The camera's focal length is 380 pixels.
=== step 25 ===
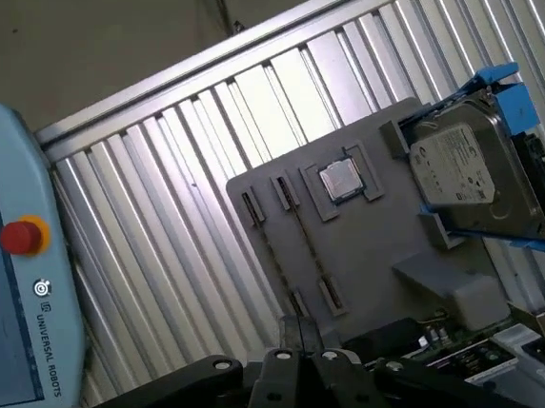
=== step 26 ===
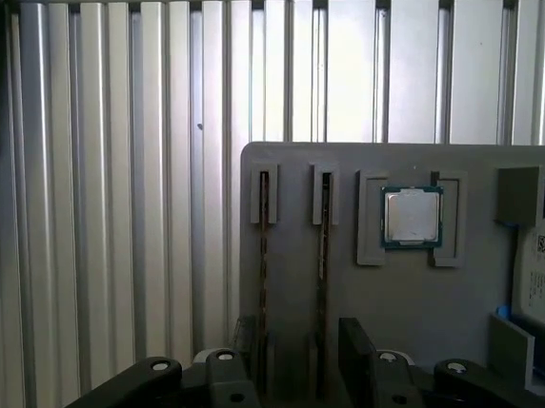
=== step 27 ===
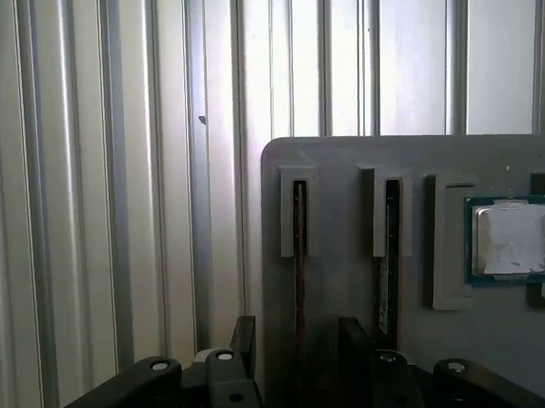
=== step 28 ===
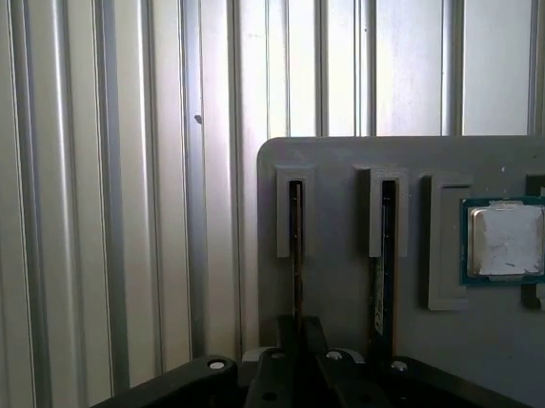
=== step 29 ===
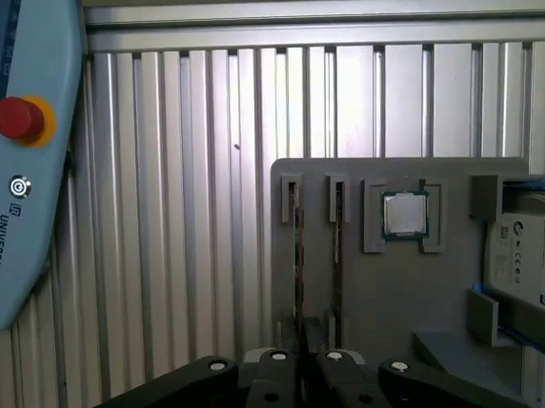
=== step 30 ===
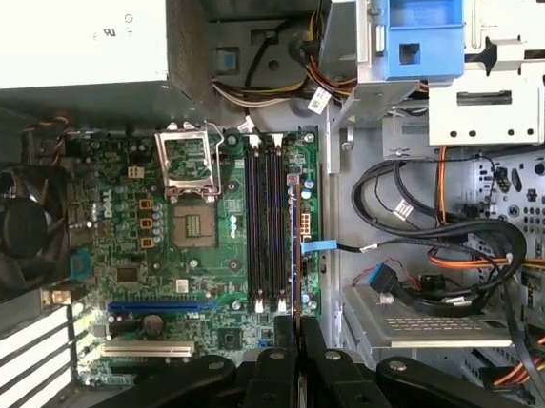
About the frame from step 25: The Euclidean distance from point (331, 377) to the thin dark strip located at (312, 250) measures 26 cm.
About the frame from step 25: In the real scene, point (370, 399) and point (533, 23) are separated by 43 cm, point to point.
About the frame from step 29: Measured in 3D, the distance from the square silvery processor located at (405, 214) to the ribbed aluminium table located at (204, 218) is 16 cm.
